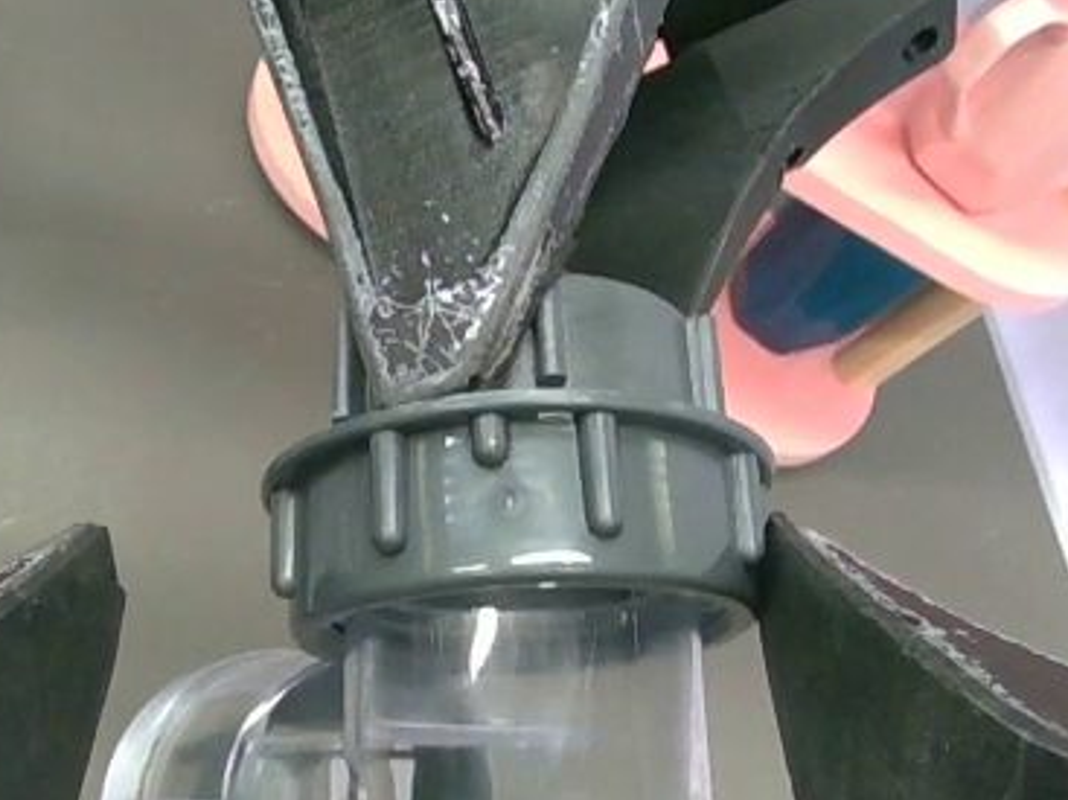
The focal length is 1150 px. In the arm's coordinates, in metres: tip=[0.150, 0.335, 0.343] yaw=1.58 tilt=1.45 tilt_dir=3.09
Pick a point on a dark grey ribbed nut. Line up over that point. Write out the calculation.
Dark grey ribbed nut: pixel (499, 533)
Where the gripper would land: (439, 551)
Gap right in the image: about -0.004 m
Gap up in the image: about -0.008 m
Image right, in the arm's axes = (cos(yaw), sin(yaw)) = (cos(1.58), sin(1.58)) = (-0.009, 1.000)
Image up, in the arm's axes = (-sin(yaw), cos(yaw)) = (-1.000, -0.009)
Move = gap right * image right + gap up * image up = -0.004 * (-0.009, 1.000) + (-0.008) * (-1.000, -0.009) = (0.008, -0.004) m
Target = tip + move = (0.150, 0.335) + (0.008, -0.004) = (0.158, 0.331) m
Distance to move = sqrt(0.008^2 + (-0.004)^2) = 0.009 m
Lined up already (within 0.02 m)? 0.009 < 0.02, so yes
